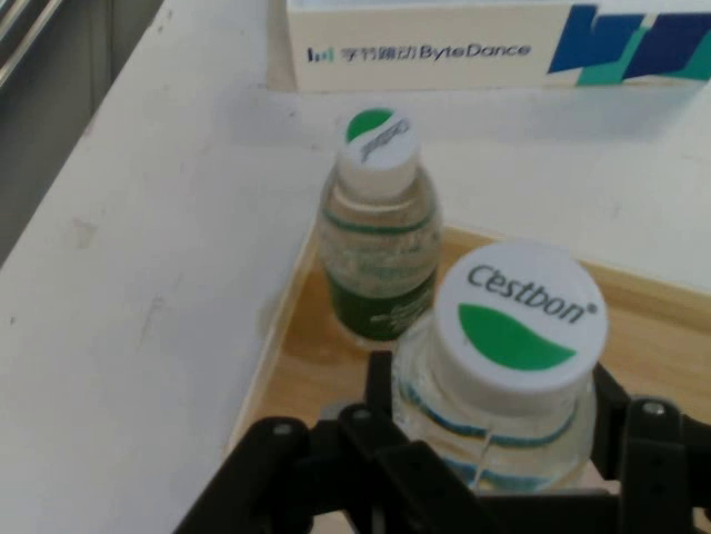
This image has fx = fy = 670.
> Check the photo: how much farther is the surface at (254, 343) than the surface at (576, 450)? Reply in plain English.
Depth difference is 10.5 in.
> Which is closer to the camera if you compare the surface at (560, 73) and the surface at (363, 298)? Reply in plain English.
The closer one is the surface at (363, 298).
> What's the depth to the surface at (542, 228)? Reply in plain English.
Its depth is about 17.6 in.
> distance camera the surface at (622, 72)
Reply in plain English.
Around 18.9 in.
